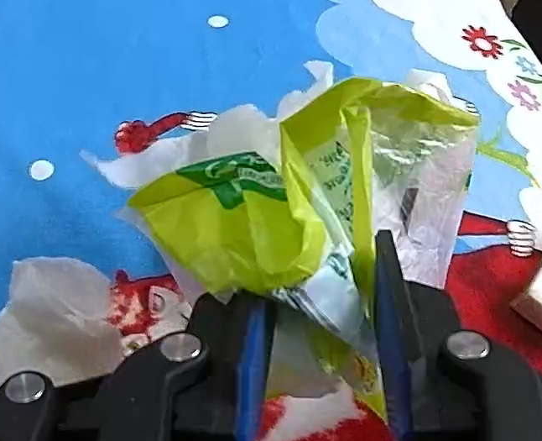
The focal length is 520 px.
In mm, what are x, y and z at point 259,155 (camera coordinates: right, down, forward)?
(-3, -14, 116)

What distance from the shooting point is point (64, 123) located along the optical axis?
0.258 meters

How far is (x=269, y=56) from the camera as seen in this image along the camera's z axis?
1.030ft

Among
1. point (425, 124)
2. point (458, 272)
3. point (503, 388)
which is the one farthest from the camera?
point (458, 272)

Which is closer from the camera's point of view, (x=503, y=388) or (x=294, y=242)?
(x=503, y=388)

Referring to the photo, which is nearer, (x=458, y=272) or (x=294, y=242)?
(x=294, y=242)

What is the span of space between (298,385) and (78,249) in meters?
0.136

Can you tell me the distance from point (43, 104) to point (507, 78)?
31.1 cm

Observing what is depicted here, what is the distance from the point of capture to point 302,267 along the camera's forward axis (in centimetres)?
9.7

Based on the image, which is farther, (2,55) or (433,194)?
(2,55)

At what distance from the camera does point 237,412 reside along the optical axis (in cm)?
7.5

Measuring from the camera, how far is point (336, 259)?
0.104 m

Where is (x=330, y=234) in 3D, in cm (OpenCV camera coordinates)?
(1.2, 0.3, 10.6)

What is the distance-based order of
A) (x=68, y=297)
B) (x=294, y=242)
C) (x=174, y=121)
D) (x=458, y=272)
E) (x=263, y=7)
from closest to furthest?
1. (x=294, y=242)
2. (x=68, y=297)
3. (x=458, y=272)
4. (x=174, y=121)
5. (x=263, y=7)

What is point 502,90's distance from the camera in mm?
329

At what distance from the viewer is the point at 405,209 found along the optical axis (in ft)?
0.430

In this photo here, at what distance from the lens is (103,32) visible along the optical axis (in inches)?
12.06

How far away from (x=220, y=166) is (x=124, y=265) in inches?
4.65

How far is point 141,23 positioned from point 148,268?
0.590 feet

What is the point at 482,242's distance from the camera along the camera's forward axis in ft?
0.816

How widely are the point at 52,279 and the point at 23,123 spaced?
140 millimetres

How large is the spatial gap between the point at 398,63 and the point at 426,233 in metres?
0.224

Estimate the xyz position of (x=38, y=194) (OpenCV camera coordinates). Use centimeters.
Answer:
(-11.2, -0.8, 23.1)
